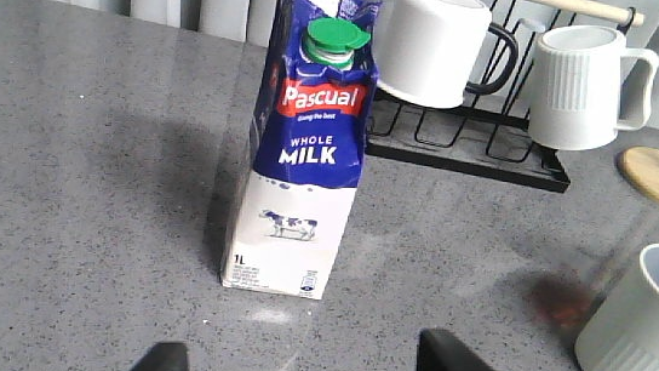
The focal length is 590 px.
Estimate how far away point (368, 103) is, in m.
0.345
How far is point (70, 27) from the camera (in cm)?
65.2
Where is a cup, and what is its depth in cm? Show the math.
Position in the image: (576, 76)
Edges: (584, 148), (601, 26)
Size in the image = √((601 - 584)² + (148 - 26)²) = 123 px
Actual size ≈ 11.3 cm
Depth = focal length × actual size / size in the image = 590 × 11.3 / 123 = 54.2 cm
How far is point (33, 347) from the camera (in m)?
0.355
